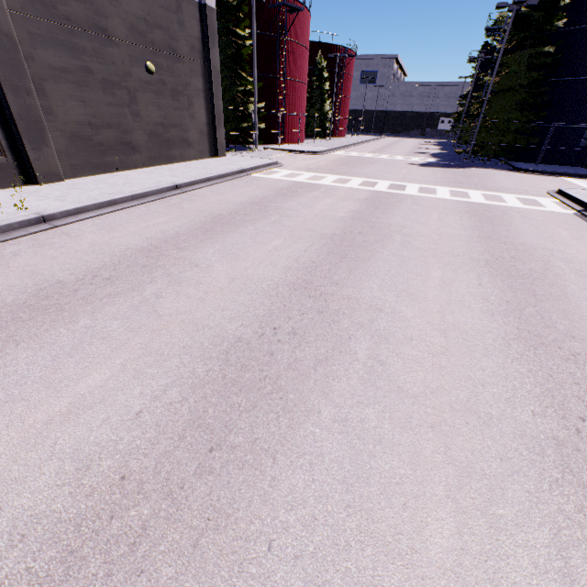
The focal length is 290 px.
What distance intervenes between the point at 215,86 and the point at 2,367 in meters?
19.4

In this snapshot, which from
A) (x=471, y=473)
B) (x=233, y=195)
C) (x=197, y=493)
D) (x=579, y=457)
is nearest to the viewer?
(x=197, y=493)

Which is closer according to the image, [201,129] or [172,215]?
[172,215]

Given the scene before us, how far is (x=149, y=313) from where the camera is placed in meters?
4.61

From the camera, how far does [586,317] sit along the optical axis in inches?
197

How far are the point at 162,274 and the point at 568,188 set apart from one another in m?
19.1

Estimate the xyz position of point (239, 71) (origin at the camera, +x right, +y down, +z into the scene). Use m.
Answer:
(-4.30, -17.75, 23.52)

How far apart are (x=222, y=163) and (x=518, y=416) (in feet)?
58.5

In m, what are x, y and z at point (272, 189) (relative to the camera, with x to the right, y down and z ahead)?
(-0.91, -4.57, 12.89)

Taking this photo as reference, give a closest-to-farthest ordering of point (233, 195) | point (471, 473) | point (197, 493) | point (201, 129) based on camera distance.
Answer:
point (197, 493), point (471, 473), point (233, 195), point (201, 129)

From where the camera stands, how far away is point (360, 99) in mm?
72938

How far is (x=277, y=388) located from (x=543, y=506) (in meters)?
2.58

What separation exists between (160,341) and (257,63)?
1284 inches

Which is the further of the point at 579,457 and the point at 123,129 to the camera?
the point at 123,129

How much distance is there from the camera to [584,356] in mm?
4148

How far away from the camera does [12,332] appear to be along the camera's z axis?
4086 millimetres

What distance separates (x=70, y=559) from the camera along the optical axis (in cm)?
206

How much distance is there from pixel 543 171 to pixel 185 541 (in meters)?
28.1

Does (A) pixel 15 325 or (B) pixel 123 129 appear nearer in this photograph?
(A) pixel 15 325

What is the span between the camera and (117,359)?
147 inches

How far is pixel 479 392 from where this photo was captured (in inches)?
138

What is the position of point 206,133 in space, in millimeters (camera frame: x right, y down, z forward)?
(-5376, -9926, 18203)

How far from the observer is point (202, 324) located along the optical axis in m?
4.42
